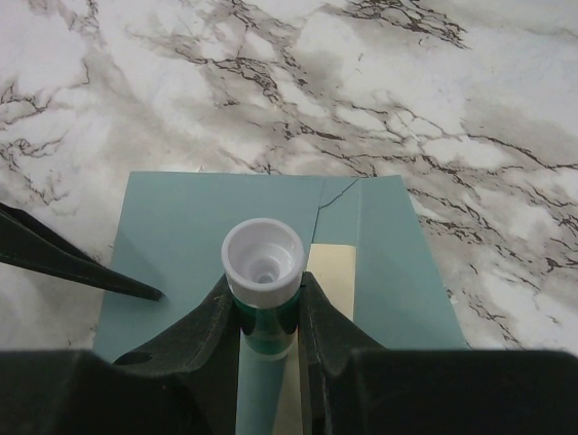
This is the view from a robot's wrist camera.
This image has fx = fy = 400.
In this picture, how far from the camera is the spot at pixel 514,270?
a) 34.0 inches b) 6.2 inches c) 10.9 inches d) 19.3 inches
b
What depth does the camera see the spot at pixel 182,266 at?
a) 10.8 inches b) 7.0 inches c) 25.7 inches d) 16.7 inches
b
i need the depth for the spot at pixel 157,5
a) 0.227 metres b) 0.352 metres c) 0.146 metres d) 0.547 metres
a
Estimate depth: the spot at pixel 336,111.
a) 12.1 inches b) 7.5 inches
b
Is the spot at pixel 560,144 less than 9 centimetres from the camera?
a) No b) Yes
a
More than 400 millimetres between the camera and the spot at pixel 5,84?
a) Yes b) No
b
